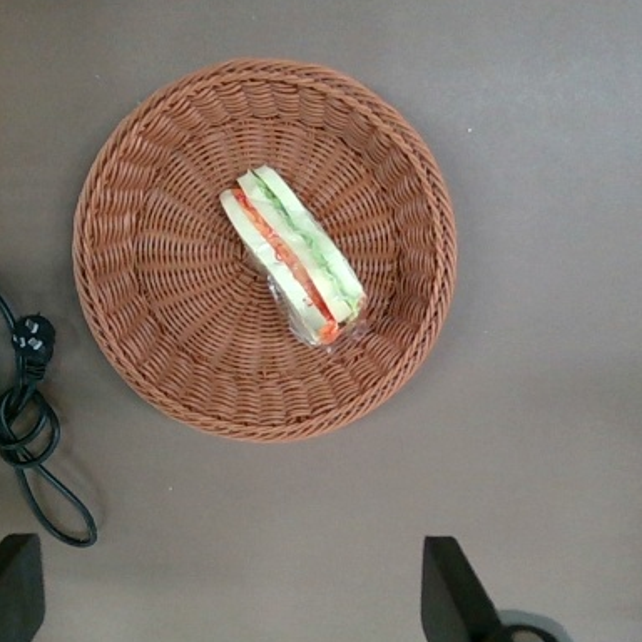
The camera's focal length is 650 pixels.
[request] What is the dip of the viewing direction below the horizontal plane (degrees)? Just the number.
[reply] 76
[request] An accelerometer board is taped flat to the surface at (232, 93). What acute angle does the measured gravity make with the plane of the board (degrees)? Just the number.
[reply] 32
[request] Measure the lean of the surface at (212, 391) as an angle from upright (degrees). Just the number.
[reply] 42
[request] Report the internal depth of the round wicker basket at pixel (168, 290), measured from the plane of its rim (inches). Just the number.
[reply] 1.8
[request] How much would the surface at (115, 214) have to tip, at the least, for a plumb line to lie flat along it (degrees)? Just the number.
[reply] 32
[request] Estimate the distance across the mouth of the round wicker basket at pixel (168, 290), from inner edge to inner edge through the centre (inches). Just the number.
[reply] 10.8
